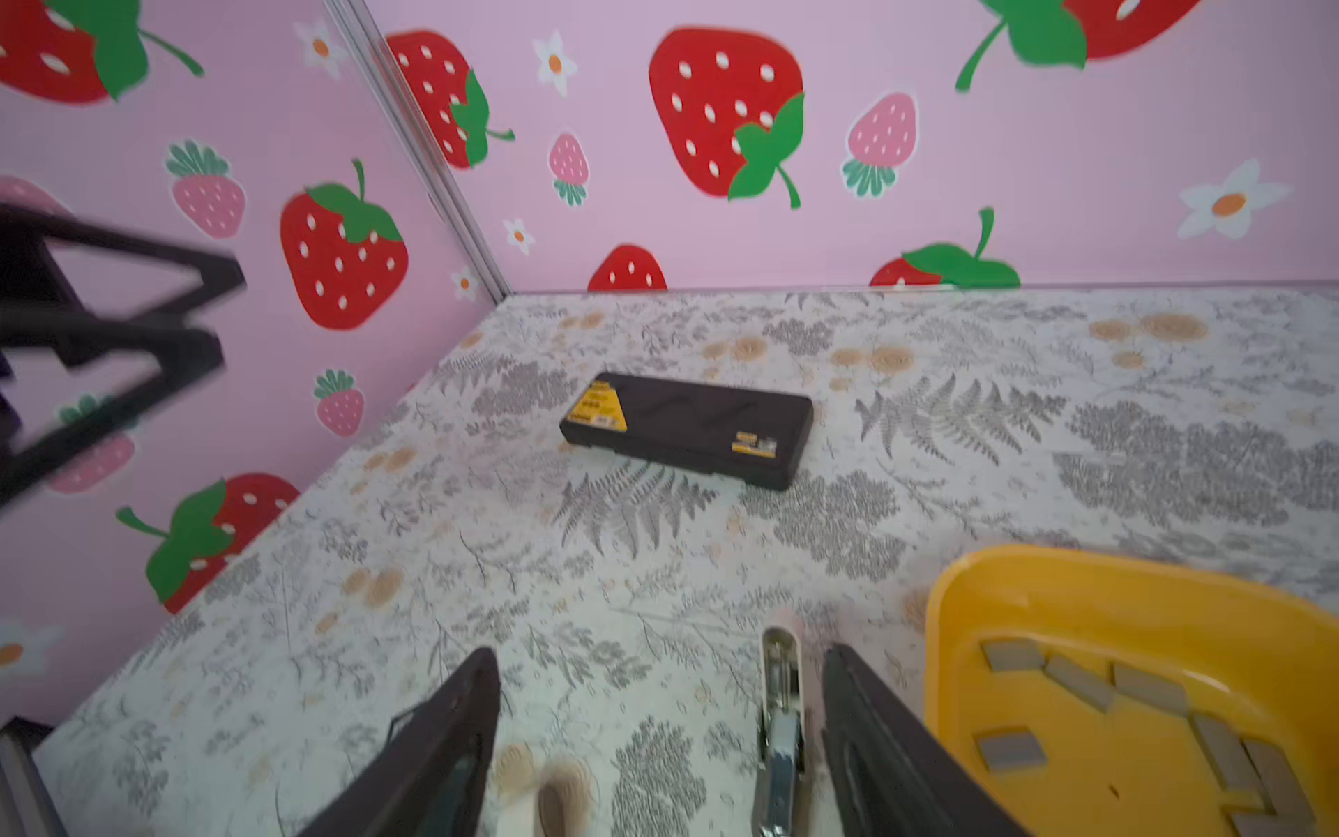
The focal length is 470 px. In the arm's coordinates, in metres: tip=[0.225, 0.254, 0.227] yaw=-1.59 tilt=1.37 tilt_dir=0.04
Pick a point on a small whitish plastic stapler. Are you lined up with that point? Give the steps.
Small whitish plastic stapler: pixel (783, 716)
Going straight down, the gripper lands: below the image
Error right in the image ≈ 0.015 m
Error up in the image ≈ 0.056 m
Image right, in the arm's axes = (cos(yaw), sin(yaw)) = (cos(-1.59), sin(-1.59)) = (-0.019, -1.000)
Image up, in the arm's axes = (-sin(yaw), cos(yaw)) = (1.000, -0.019)
Move = error right × image right + error up × image up = 0.015 × (-0.019, -1.000) + 0.056 × (1.000, -0.019) = (0.056, -0.016) m
Target = tip + move = (0.225, 0.254) + (0.056, -0.016) = (0.281, 0.238) m
Length of the move = √(0.056² + (-0.016)²) = 0.058 m
Lined up (within 0.02 m)? 0.058 ≥ 0.02, so no
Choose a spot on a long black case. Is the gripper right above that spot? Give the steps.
Long black case: pixel (690, 423)
Going straight down, the gripper lands: below the image
Error right in the image ≈ -0.022 m
Error up in the image ≈ 0.294 m
Image right, in the arm's axes = (cos(yaw), sin(yaw)) = (cos(-1.59), sin(-1.59)) = (-0.019, -1.000)
Image up, in the arm's axes = (-sin(yaw), cos(yaw)) = (1.000, -0.019)
Move = error right × image right + error up × image up = -0.022 × (-0.019, -1.000) + 0.294 × (1.000, -0.019) = (0.294, 0.016) m
Target = tip + move = (0.225, 0.254) + (0.294, 0.016) = (0.519, 0.270) m
Length of the move = √(0.294² + 0.016²) = 0.294 m
Lined up (within 0.02 m)? 0.294 ≥ 0.02, so no
